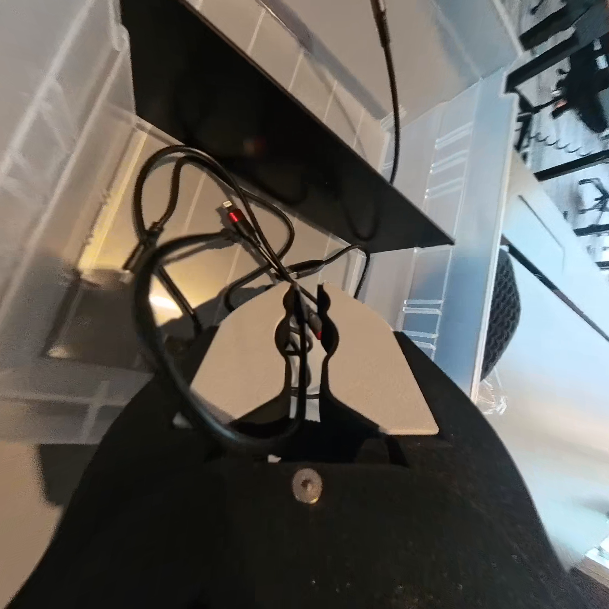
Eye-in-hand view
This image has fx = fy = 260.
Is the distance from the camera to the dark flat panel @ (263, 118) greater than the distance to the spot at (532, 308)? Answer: nope
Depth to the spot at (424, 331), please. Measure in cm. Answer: 18 cm
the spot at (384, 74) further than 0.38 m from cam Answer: nope
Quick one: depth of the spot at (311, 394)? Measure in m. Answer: 0.21 m
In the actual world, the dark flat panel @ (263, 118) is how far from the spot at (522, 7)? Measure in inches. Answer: 158 in
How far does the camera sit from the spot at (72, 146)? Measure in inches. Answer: 3 in
